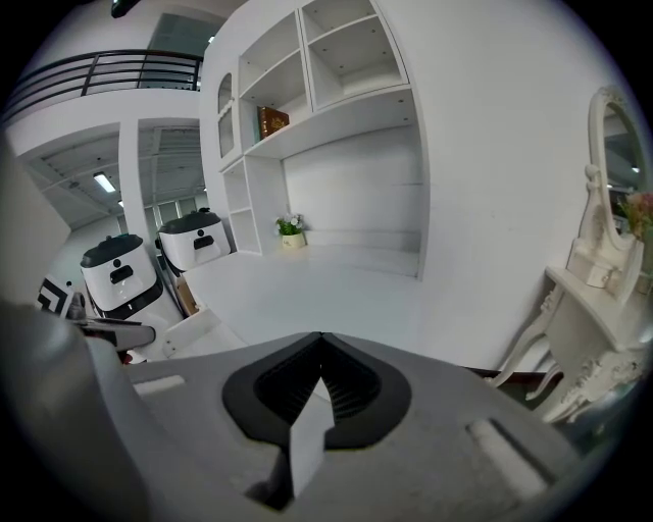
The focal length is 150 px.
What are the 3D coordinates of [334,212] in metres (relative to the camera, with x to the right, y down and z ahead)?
(0.044, -0.224, 0.734)

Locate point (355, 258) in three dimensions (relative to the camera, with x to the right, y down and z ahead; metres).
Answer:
(0.118, 0.000, 0.593)

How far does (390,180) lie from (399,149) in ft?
0.422

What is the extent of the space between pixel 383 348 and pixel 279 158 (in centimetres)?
94.2

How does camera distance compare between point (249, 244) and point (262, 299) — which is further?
point (249, 244)

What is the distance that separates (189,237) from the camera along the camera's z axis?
923mm

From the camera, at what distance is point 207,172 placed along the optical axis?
136.2 centimetres

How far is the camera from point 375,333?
0.258 metres

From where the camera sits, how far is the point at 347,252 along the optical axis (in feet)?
2.170

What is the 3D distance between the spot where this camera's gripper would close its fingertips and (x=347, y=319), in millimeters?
216

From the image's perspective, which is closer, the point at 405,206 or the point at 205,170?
the point at 405,206

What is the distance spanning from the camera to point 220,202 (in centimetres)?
136.0

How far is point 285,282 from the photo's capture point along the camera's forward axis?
1.556 ft

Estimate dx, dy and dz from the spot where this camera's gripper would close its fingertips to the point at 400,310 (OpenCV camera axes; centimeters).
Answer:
(16.9, 5.9, 19.8)

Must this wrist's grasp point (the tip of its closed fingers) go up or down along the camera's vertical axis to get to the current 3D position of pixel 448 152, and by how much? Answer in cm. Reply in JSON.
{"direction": "up", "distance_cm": 29.3}

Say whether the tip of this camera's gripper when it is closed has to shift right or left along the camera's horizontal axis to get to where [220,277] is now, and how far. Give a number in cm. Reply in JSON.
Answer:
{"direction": "left", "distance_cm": 41.5}

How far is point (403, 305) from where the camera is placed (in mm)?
319

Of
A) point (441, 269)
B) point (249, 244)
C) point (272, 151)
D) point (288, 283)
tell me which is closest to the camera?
point (441, 269)

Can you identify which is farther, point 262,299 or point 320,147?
point 320,147

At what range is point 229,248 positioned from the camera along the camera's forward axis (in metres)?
1.243

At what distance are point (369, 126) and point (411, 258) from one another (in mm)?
516

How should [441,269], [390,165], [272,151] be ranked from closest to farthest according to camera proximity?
1. [441,269]
2. [390,165]
3. [272,151]

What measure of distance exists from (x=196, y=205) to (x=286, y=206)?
24.271 feet

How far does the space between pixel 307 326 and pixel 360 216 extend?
1.751ft

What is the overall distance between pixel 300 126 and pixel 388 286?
587 millimetres

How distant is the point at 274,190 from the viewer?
2.526 ft

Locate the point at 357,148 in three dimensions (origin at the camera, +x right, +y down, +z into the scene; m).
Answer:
(0.137, -0.464, 0.563)
